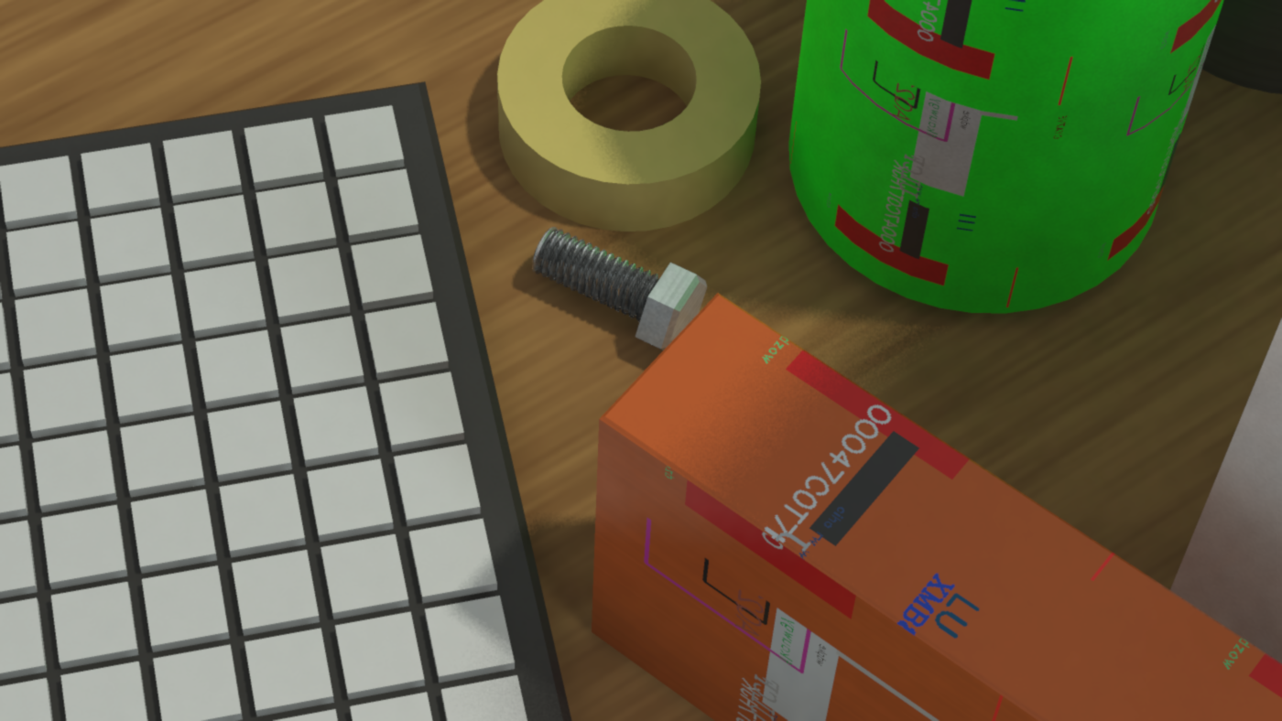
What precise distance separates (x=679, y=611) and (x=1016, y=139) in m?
0.123

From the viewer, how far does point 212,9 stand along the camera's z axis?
0.688m

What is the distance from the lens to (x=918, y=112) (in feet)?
1.923

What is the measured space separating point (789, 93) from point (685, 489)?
0.608 feet

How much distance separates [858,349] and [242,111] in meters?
0.156

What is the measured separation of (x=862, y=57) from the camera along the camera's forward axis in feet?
1.928

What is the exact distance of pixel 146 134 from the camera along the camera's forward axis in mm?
649

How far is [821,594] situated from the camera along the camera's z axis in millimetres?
513

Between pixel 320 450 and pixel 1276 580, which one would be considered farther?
pixel 320 450

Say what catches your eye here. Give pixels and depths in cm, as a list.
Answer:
- bolt (623, 285): 63.2 cm

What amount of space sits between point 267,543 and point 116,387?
0.173ft

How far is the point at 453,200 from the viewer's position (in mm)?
659

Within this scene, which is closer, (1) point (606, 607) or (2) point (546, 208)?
(1) point (606, 607)

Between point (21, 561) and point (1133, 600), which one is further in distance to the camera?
point (21, 561)

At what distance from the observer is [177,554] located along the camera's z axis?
586mm

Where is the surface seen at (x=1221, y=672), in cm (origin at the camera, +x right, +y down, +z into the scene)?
(10.4, 5.6, 49.7)

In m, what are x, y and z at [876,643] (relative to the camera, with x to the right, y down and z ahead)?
(0.044, 0.052, 0.512)

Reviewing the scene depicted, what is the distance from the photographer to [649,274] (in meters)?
0.634
